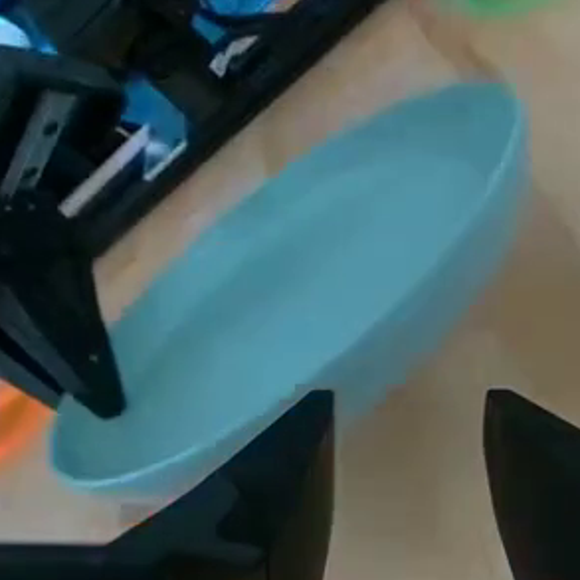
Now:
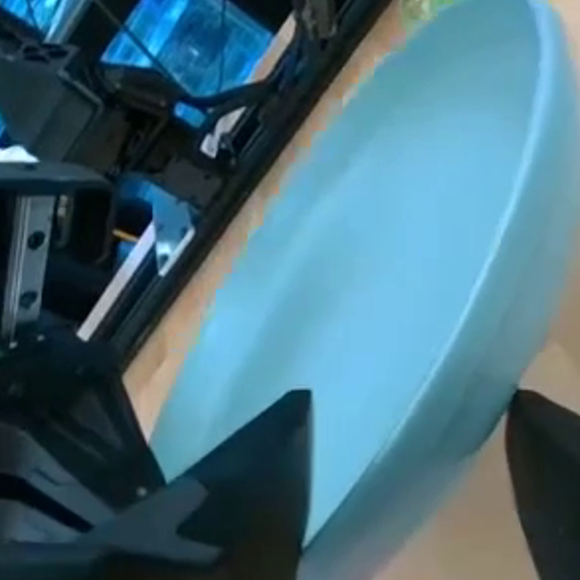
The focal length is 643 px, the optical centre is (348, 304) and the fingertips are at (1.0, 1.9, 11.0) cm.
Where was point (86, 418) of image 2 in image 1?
[56, 282]
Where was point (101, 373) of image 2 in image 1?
[77, 251]
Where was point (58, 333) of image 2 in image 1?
[46, 206]
